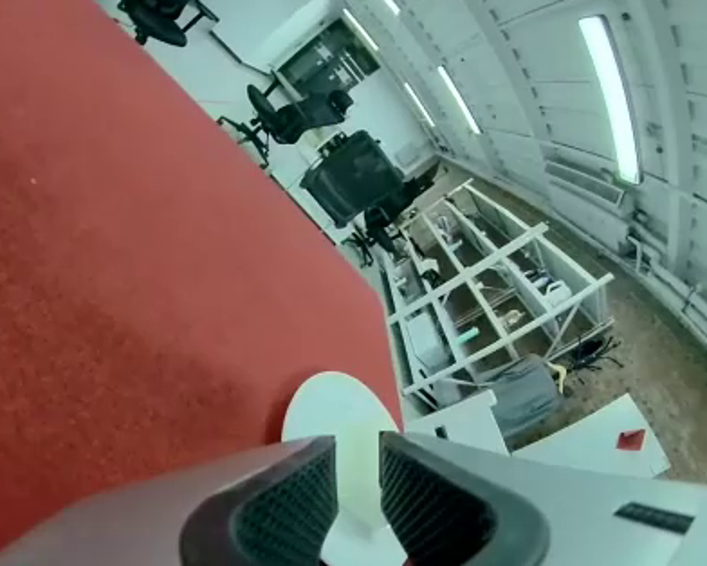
The plate near <334, 408>: more than 0.15 m from the lens or not? Return a boolean.
True
In this image, is the surface at <361, 73> over 3 m away from the camera? Return a boolean.
True
For this image, determine the depth of the surface at <204, 265>. Round it. Tell me briefly.
The surface at <204, 265> sits about 0.2 m away.
In this picture, how far from the camera is the surface at <100, 321>? Round it. Tell me briefly.
It's 0.1 m away.
Please tell me the depth of the surface at <264, 130> as seen from the camera. Round it. Tell me briefly.
About 2.3 m.
